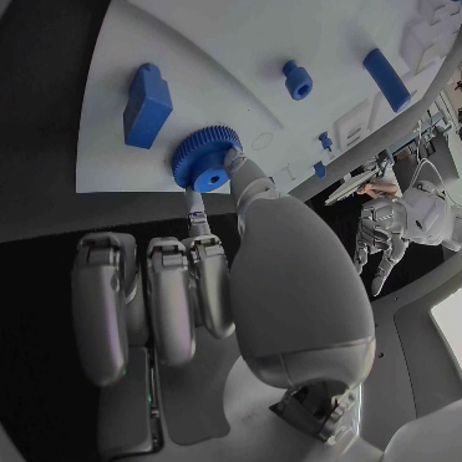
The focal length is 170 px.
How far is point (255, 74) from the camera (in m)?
0.07
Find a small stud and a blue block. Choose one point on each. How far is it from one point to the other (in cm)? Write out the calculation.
Small stud: at (298, 79), depth ≈ 6.8 cm
Blue block: at (147, 103), depth ≈ 4.9 cm
Gap across the image ≈ 6.6 cm
Depth gap = 6.8 − 4.9 = 1.9 cm
Distance = √(gap across the image² + depth gap²) = √(6.6² + 1.9²) = 6.9 cm
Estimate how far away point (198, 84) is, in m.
0.08
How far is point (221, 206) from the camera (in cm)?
29.0
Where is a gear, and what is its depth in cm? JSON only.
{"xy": [208, 158], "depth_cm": 11.7}
